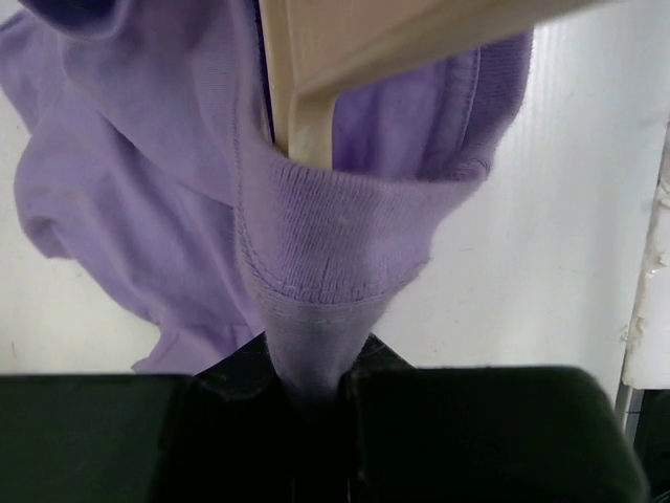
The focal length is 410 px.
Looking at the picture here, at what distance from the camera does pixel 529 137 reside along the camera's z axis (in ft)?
0.771

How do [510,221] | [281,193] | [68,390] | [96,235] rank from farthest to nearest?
[510,221] → [96,235] → [281,193] → [68,390]

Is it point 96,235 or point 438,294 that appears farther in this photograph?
point 438,294

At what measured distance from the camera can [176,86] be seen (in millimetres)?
182

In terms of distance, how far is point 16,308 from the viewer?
0.281 m

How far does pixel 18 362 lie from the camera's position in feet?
0.959

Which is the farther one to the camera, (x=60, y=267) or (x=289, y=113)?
(x=60, y=267)

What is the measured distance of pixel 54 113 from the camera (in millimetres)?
208

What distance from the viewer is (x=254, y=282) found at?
6.8 centimetres

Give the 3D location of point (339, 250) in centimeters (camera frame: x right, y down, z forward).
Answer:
(0.0, -0.1, 6.3)

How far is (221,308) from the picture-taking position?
235mm

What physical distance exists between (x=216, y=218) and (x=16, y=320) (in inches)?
7.45

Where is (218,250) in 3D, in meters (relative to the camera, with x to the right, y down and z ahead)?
(-0.064, -0.003, 0.218)

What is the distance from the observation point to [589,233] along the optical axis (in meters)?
0.248

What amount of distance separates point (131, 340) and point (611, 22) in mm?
350

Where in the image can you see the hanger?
(304, 94)

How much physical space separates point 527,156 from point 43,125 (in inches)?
10.46

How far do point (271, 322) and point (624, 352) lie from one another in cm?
28.7
